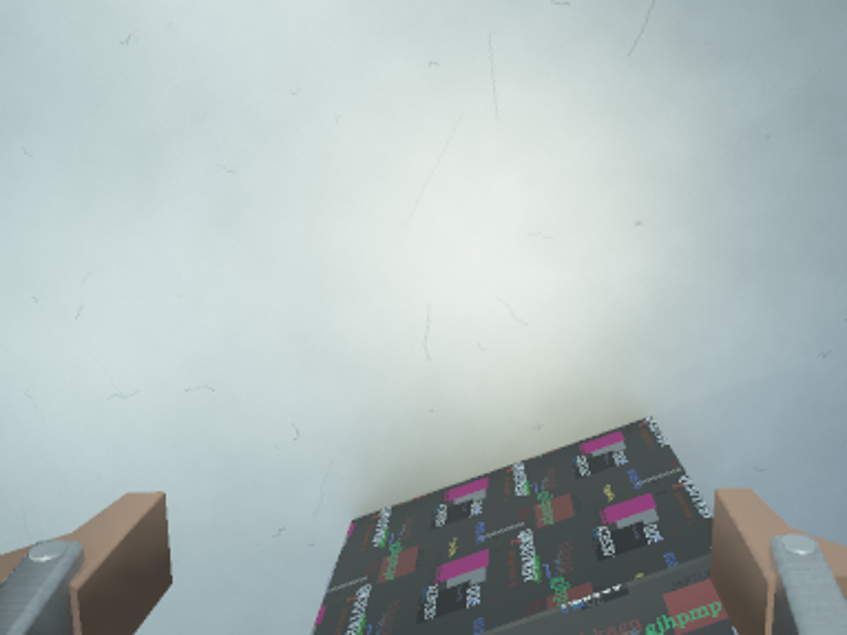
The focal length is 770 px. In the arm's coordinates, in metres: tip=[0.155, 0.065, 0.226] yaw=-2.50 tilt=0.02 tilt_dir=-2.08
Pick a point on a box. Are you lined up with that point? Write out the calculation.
Box: pixel (545, 558)
Going straight down, the gripper lands at: (465, 338)
Gap right in the image ≈ 0.023 m
Gap up in the image ≈ -0.045 m
Image right, in the arm's axes = (cos(yaw), sin(yaw)) = (cos(-2.50), sin(-2.50)) = (-0.801, -0.598)
Image up, in the arm's axes = (-sin(yaw), cos(yaw)) = (0.598, -0.801)
Move = gap right * image right + gap up * image up = 0.023 * (-0.801, -0.598) + (-0.045) * (0.598, -0.801) = (-0.045, 0.022) m
New position = tip + move = (0.155, 0.065) + (-0.045, 0.022) = (0.110, 0.087) m
Distance to move = sqrt((-0.045)^2 + 0.022^2) = 0.050 m
Lined up (within 0.02 m)? 0.050 >= 0.02, so no
